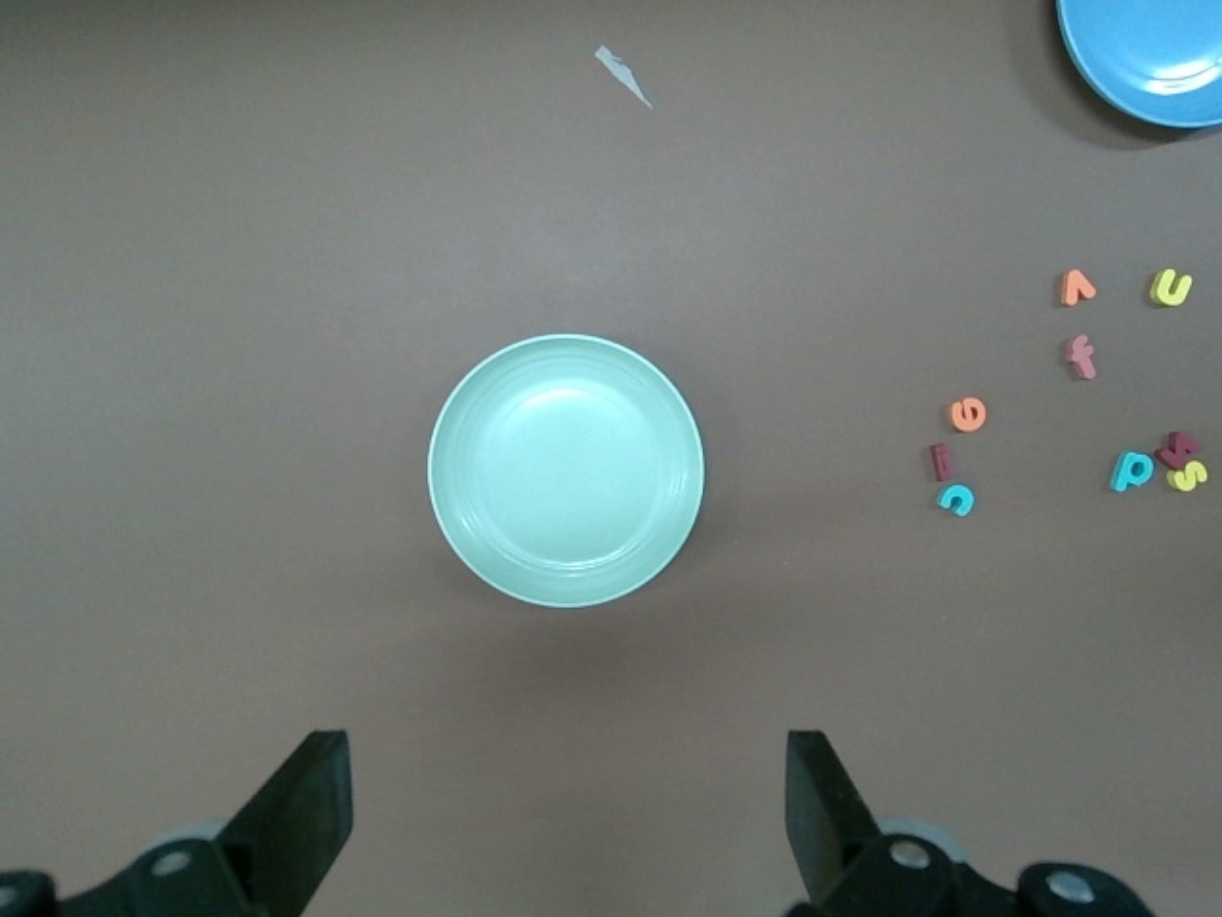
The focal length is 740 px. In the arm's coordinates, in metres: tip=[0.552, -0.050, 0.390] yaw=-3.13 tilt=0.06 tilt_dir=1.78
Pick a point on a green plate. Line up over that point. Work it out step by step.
Green plate: pixel (564, 472)
Spot straight below the gripper: (596, 471)
Offset right in the picture ≈ -0.024 m
Offset up in the picture ≈ -0.001 m
Picture right, in the arm's axes = (cos(yaw), sin(yaw)) = (cos(-3.13), sin(-3.13)) = (-1.000, -0.012)
Picture up, in the arm's axes = (-sin(yaw), cos(yaw)) = (0.012, -1.000)
Move = offset right × picture right + offset up × picture up = -0.024 × (-1.000, -0.012) + (-0.001) × (0.012, -1.000) = (0.024, 0.001) m
New position = tip + move = (0.552, -0.050) + (0.024, 0.001) = (0.576, -0.049) m
Distance to move = √(0.024² + 0.001²) = 0.024 m
Already lined up (within 0.02 m)? 0.024 ≥ 0.02, so no
